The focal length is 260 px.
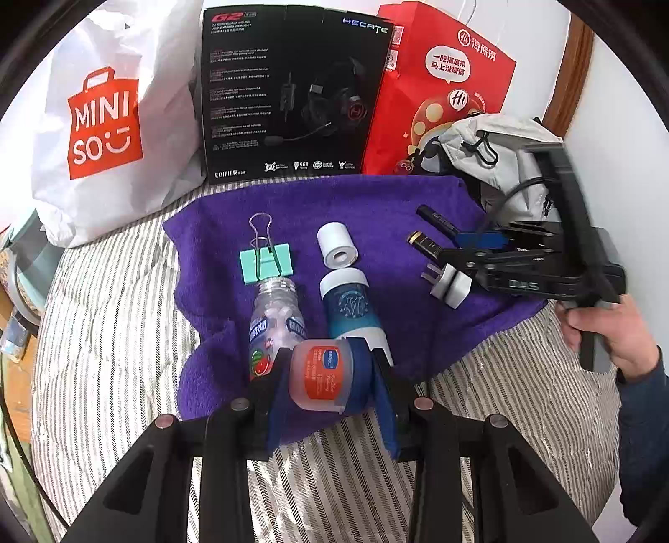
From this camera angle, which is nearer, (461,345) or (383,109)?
(461,345)

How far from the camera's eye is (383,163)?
32.0 cm

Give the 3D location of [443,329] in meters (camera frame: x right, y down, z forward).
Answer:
(0.096, 0.034, 0.203)

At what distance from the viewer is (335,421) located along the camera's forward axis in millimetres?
149

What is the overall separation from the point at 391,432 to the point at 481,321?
19.0 cm

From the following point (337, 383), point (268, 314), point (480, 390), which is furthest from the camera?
point (480, 390)

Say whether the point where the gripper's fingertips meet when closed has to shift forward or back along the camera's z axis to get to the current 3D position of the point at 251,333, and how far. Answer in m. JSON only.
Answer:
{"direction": "forward", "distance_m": 0.025}

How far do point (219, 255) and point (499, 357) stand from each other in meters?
0.268

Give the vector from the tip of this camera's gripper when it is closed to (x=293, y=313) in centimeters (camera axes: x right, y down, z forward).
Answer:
(-2.3, -2.0, 2.9)

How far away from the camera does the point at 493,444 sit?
0.176 feet

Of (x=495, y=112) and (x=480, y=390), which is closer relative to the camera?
(x=480, y=390)

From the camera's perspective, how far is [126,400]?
13.4 centimetres

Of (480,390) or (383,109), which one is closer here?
(480,390)

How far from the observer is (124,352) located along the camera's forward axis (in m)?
0.155

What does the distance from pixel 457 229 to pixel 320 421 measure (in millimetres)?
254

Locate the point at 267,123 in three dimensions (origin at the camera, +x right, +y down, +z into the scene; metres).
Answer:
(-0.072, -0.192, 0.246)

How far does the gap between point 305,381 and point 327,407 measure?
0.016 m

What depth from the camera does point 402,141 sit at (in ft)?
0.960

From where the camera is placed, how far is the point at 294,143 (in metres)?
0.278

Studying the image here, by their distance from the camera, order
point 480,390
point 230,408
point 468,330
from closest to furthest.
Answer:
1. point 230,408
2. point 480,390
3. point 468,330

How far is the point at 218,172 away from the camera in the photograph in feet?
0.903

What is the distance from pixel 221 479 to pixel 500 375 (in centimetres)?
22.9

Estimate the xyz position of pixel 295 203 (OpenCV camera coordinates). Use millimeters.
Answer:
(-36, -89, 253)

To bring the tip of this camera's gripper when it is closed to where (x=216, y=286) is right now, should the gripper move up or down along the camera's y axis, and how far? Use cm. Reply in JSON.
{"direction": "up", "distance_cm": 3.7}

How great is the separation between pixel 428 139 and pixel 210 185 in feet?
0.979

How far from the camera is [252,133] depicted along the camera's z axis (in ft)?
0.817

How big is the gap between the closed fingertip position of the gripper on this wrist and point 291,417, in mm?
46
